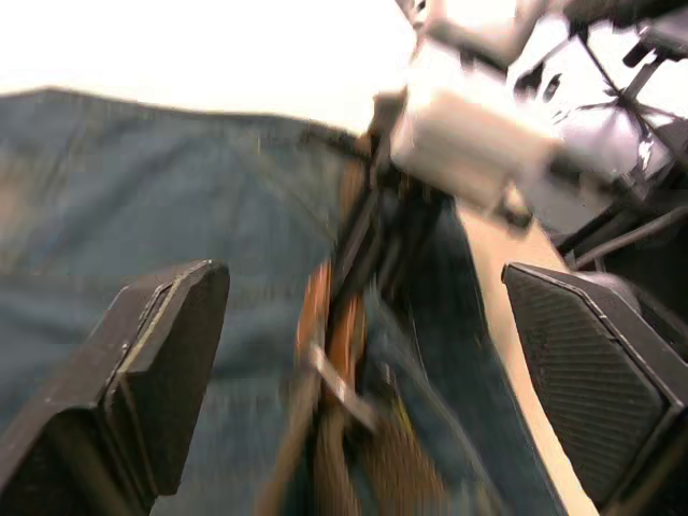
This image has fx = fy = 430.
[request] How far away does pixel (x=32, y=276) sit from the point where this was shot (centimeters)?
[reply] 23 cm.
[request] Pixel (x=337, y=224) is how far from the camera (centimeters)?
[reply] 27 cm.
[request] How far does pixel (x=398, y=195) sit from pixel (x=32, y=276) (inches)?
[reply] 8 in.
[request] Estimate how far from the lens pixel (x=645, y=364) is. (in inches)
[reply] 2 in.
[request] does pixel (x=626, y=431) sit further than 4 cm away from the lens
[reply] Yes.
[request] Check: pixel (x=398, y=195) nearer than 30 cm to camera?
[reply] Yes.
